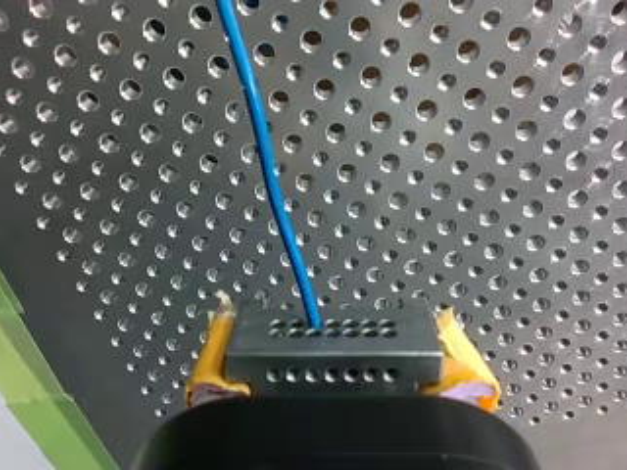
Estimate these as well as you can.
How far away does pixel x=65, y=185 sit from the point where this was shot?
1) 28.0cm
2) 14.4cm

1

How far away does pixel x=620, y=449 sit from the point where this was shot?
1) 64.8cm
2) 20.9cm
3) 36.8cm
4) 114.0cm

3

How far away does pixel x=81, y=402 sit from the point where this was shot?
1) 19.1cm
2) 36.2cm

2

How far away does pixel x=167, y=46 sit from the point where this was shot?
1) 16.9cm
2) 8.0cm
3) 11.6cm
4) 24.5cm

4

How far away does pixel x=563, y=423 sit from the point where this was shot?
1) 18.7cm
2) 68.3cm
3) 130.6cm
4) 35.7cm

4

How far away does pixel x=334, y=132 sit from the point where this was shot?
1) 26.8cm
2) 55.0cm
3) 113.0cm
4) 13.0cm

1

